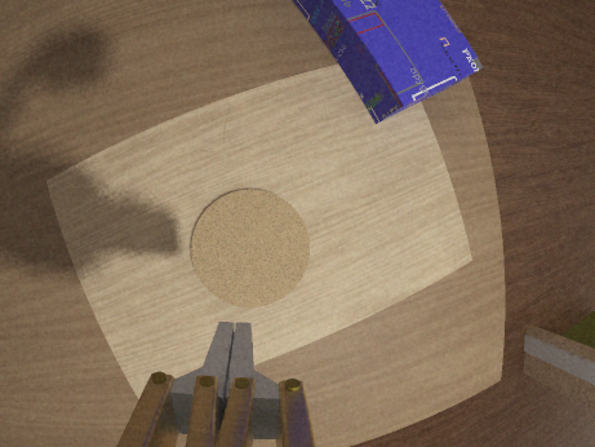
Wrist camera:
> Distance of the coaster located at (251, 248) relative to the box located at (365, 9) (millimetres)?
About 207 millimetres.
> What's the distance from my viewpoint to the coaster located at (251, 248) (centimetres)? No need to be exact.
24 centimetres, roughly.
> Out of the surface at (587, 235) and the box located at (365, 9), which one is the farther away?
Farther: the surface at (587, 235)
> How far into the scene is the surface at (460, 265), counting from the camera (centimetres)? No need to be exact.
28 centimetres or so.
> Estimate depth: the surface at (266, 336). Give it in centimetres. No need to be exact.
Estimated at 25 centimetres.
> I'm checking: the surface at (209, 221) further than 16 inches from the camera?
no
